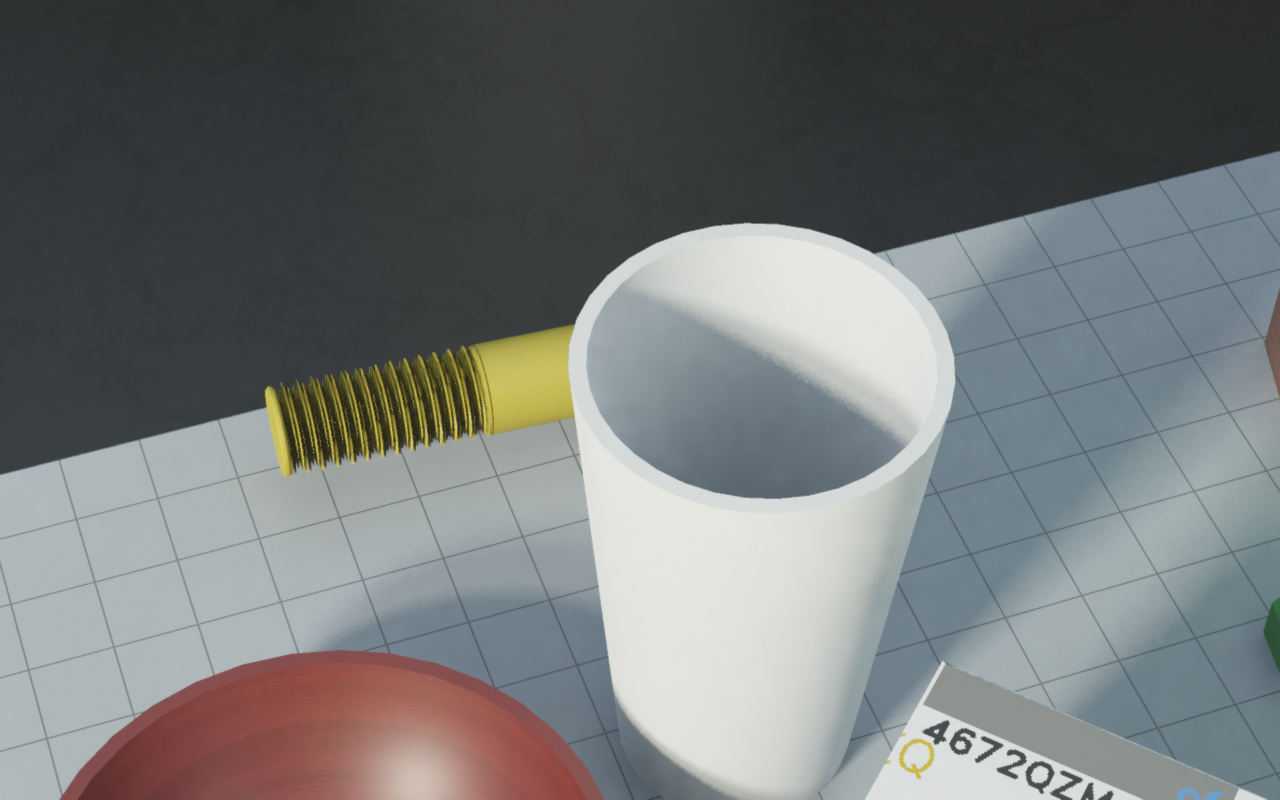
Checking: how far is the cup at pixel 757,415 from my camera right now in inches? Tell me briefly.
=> The depth is 20.9 inches.
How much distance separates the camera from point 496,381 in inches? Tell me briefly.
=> Estimated at 23.2 inches.
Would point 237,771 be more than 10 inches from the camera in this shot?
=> yes
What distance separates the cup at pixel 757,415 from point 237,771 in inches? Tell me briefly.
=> Estimated: 4.7 inches.
